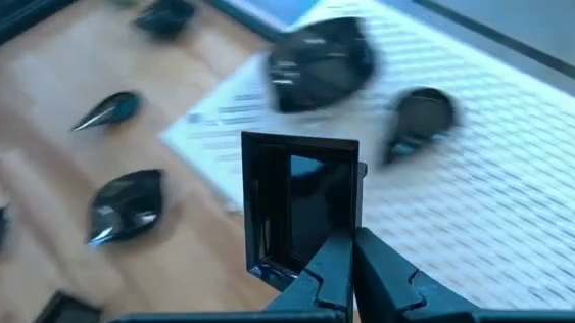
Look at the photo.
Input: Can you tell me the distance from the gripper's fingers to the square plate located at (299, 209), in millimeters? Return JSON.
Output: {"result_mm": 27}
